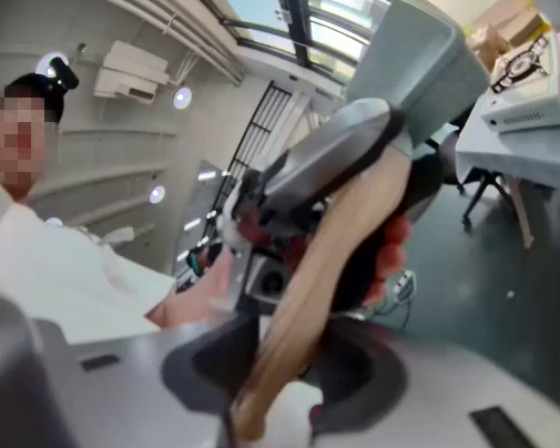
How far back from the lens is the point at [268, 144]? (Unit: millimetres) around 4735 millimetres
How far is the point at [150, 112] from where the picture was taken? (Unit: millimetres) around 3780 millimetres
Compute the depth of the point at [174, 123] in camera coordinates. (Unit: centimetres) around 478.9 centimetres
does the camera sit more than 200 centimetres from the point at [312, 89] yep
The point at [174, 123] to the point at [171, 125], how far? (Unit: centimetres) around 14.2 centimetres
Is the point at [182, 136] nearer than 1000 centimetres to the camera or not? yep
